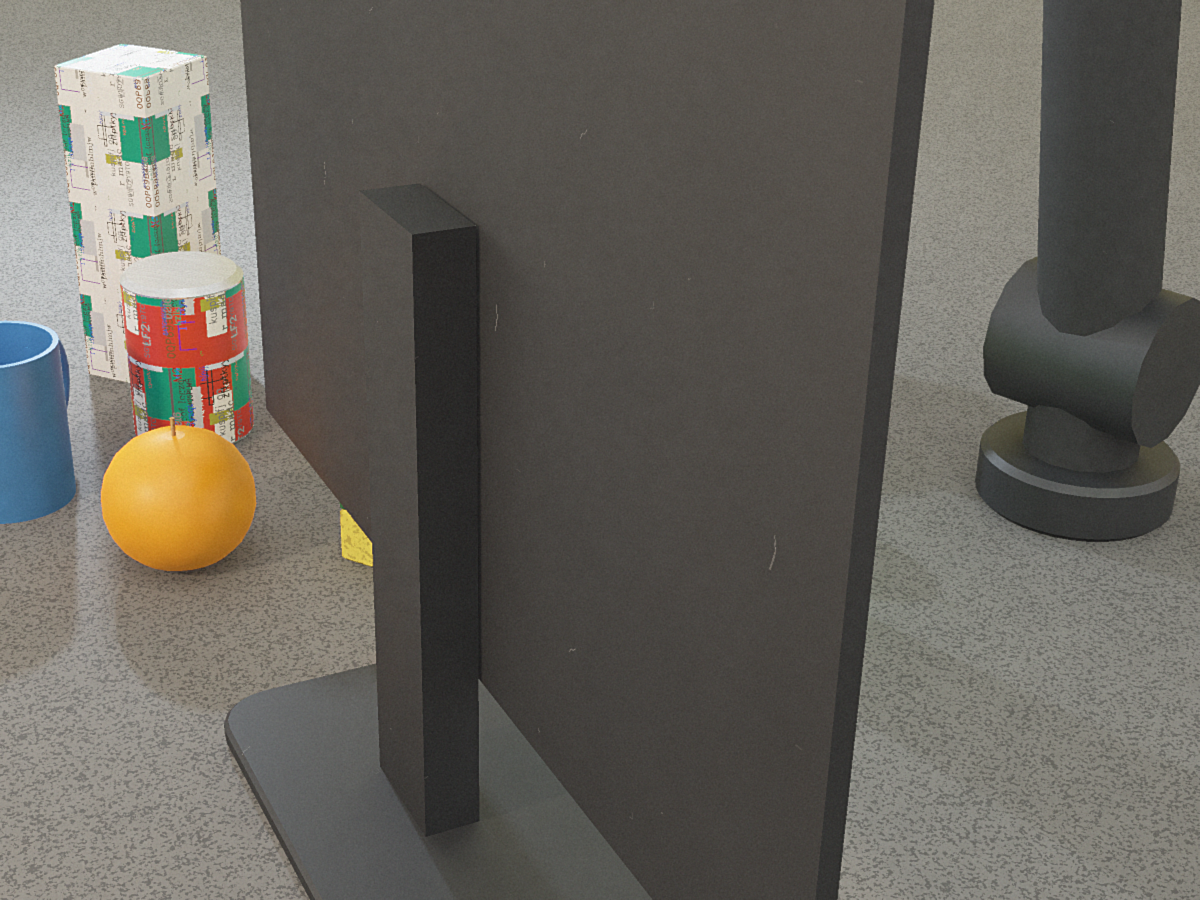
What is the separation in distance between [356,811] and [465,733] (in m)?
0.068

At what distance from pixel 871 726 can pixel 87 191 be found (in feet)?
2.036

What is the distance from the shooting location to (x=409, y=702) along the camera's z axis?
0.736 metres

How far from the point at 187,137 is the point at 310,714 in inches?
18.40

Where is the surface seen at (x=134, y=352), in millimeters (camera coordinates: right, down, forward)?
(-283, -59, 1070)

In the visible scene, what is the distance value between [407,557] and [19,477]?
1.278ft

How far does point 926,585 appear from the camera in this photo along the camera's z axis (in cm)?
97.2

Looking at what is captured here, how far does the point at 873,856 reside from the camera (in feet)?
2.500

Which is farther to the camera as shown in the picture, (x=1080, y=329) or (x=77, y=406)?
(x=77, y=406)

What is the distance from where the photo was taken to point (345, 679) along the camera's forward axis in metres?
0.857

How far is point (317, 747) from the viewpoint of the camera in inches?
31.74

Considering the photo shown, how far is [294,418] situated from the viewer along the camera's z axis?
0.918 m

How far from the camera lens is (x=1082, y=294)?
3.190ft

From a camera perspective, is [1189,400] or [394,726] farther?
[1189,400]

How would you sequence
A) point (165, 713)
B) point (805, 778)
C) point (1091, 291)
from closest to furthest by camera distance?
point (805, 778) → point (165, 713) → point (1091, 291)

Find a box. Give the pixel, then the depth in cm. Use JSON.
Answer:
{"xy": [133, 176], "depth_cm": 111.6}

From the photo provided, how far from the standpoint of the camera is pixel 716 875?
563 millimetres

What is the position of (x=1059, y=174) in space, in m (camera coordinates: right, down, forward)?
(0.246, -0.148, 0.943)
